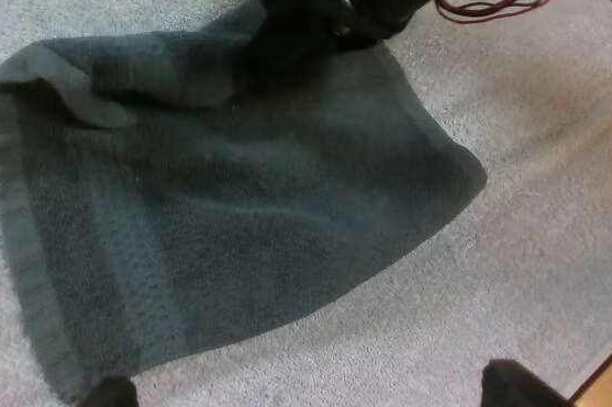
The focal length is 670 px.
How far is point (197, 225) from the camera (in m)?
0.37
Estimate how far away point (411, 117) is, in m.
0.45
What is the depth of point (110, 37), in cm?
38.5
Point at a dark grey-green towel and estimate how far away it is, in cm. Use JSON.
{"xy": [182, 215], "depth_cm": 36.6}
